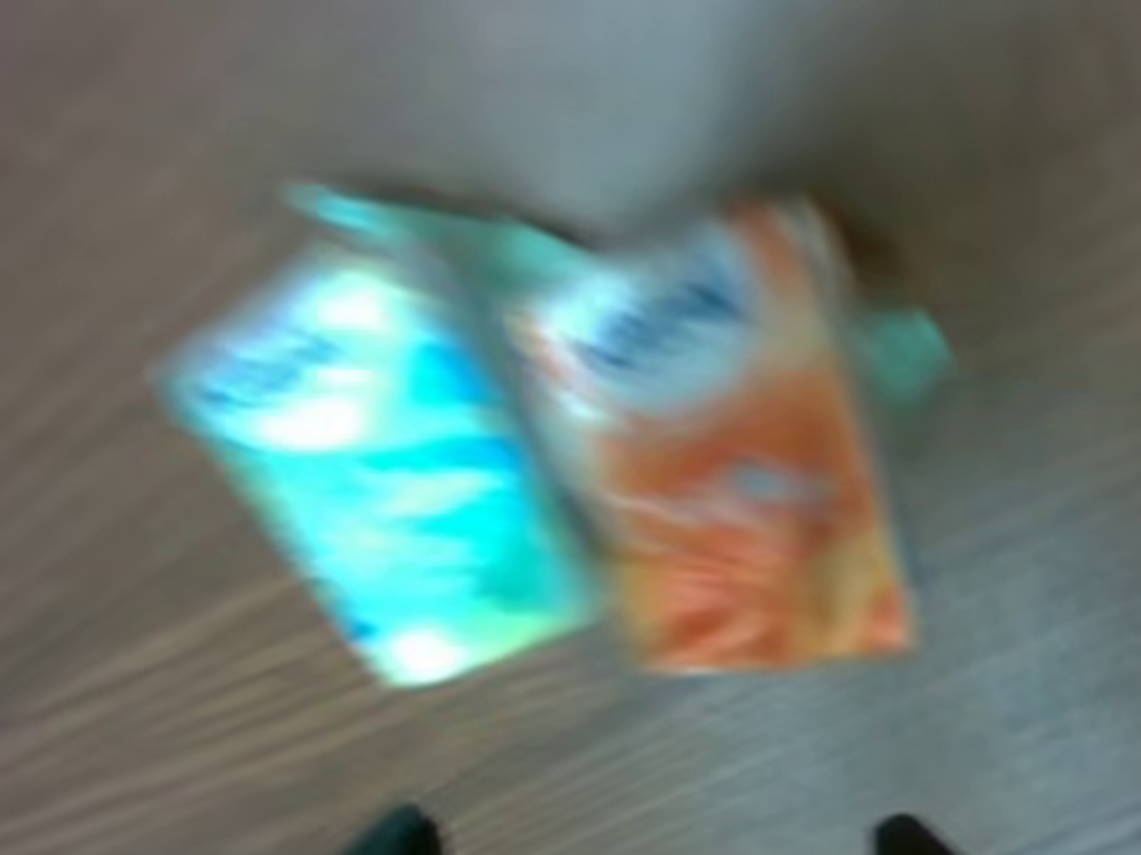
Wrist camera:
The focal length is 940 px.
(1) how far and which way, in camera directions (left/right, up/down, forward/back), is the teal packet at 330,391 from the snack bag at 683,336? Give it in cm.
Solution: Left: 5.9 centimeters, down: 0.6 centimeters, forward: 1.4 centimeters
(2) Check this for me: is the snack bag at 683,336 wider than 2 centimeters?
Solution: Yes
